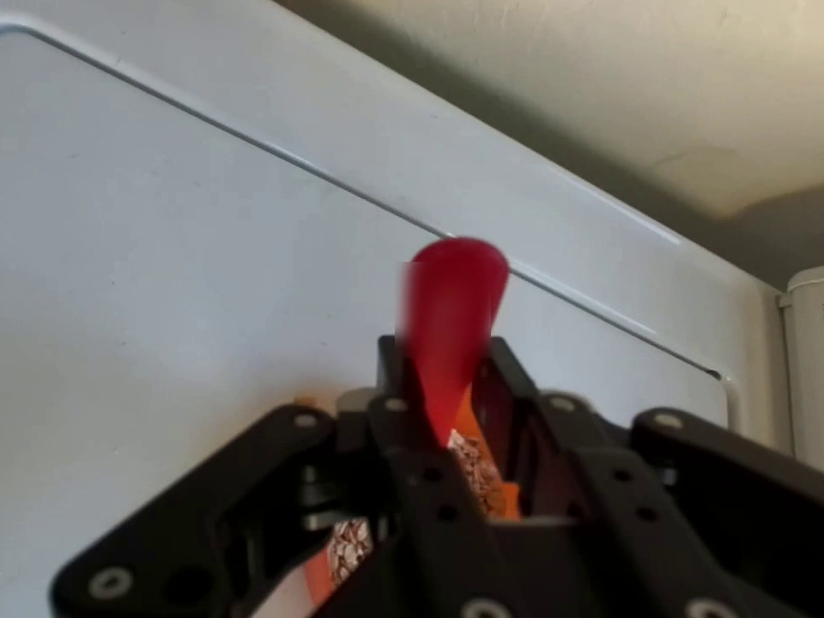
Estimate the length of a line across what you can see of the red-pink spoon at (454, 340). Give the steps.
Real size ≈ 2.2 cm
Edge pixels: (403, 326), (486, 350)
Size in the image = sqrt((486 - 403)^2 + (350 - 326)^2) = 86 px
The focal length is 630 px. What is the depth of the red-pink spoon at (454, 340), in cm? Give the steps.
Distance = focal length * real size / size in the image = 630 * 2.2 / 86 = 16.1 cm
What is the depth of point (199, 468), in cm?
10.6
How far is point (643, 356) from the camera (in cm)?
35.8
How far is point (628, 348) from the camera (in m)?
0.355
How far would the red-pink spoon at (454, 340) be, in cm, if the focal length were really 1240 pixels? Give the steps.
Distance = focal length * real size / size in the image = 1240 * 2.2 / 86 = 31.7 cm
